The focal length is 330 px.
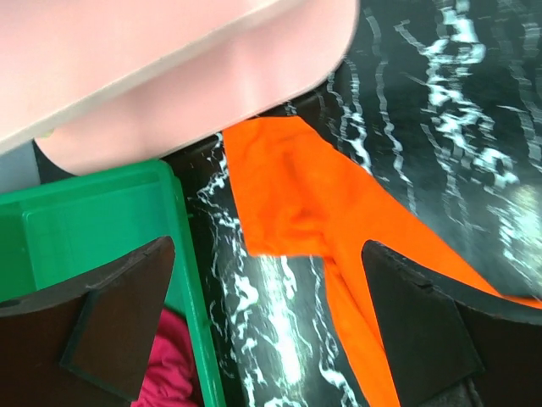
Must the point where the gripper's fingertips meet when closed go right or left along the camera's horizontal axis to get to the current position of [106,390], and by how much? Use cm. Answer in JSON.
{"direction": "left", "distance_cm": 4.5}

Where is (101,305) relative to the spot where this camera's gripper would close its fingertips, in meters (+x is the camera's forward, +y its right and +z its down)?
(-0.062, -0.044, 0.007)

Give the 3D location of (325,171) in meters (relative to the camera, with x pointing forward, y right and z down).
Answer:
(0.354, 0.057, -0.037)

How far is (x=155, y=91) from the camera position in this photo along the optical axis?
366mm

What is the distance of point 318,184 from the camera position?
1.168 feet

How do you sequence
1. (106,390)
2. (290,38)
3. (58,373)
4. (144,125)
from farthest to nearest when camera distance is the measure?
(144,125) > (290,38) > (106,390) > (58,373)

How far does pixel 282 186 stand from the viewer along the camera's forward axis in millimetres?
365

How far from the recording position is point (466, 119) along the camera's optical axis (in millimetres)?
348

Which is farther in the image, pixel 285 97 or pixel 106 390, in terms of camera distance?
pixel 285 97

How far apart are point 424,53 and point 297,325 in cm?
33.1

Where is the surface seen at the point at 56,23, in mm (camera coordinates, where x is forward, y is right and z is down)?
(196, -130, -110)

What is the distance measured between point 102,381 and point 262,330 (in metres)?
0.313

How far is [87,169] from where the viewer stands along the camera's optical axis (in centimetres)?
37.9

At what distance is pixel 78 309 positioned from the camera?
78 millimetres

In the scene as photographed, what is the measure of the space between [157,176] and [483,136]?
0.352 meters

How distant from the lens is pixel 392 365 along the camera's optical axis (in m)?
0.114

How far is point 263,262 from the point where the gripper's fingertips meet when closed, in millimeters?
238

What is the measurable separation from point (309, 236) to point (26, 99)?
0.266 meters

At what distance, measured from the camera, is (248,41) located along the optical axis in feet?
1.148

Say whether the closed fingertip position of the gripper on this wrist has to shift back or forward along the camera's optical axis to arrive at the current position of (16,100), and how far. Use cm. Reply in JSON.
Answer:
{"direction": "forward", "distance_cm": 5.2}

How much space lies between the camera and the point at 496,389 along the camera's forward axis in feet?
0.212

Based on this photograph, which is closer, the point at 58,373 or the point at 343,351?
the point at 58,373

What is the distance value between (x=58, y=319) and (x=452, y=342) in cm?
8.9

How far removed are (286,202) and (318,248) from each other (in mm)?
61

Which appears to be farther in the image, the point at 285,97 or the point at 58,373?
the point at 285,97

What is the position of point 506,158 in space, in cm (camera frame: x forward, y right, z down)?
(34.4, 24.6, -5.1)

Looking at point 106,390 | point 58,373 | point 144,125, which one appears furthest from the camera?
point 144,125
